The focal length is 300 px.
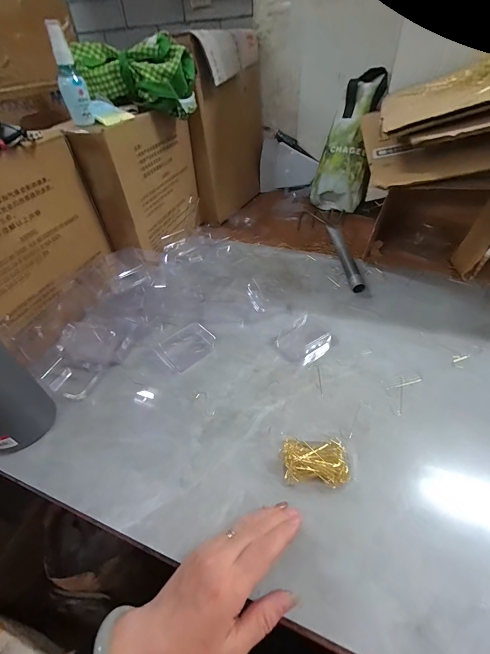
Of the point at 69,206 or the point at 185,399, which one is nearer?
the point at 185,399

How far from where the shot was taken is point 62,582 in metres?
0.505

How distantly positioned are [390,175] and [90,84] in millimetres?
546

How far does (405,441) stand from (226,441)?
0.709 ft

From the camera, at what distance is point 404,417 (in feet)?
1.273

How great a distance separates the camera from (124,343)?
1.580ft

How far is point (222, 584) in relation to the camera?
0.229 metres

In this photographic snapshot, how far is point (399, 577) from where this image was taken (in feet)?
0.899

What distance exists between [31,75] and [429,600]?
107.0cm

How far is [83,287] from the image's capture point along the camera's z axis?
0.584m

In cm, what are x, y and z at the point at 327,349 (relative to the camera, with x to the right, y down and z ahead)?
(12.9, 3.6, 47.5)

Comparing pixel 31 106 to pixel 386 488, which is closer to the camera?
pixel 386 488

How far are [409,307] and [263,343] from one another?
274 mm

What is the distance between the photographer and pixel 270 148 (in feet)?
3.024

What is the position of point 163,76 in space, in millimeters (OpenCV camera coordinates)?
(-143, -437, 529)

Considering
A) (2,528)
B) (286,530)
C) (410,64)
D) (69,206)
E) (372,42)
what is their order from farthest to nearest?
1. (372,42)
2. (410,64)
3. (2,528)
4. (69,206)
5. (286,530)

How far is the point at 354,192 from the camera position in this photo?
0.807m

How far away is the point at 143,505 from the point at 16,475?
163mm

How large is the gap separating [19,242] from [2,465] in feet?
0.976

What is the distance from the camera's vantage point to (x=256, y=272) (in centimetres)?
64.2

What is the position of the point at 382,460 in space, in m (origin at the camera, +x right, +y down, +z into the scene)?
(0.159, 0.155, 0.350)

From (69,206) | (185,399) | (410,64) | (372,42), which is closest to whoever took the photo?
(185,399)

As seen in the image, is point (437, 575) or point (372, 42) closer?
point (437, 575)
